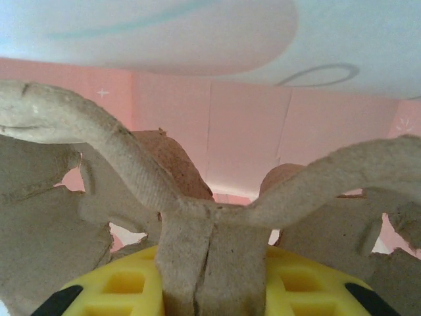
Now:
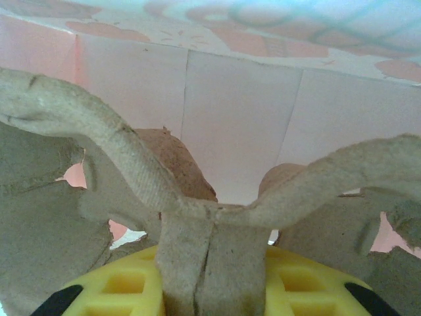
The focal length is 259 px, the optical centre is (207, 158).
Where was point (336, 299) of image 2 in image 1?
on the gripper
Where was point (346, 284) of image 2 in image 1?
on the gripper
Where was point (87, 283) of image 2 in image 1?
on the gripper
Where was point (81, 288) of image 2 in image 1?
on the gripper
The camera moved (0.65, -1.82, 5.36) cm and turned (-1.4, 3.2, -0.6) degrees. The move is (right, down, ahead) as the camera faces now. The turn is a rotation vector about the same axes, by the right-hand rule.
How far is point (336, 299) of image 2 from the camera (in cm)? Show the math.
In image 1: it moves with the camera, so can't triangulate
Depth by eye: about 5.7 cm
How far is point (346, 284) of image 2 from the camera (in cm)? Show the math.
In image 1: it moves with the camera, so can't triangulate
Depth by eye: about 6.2 cm
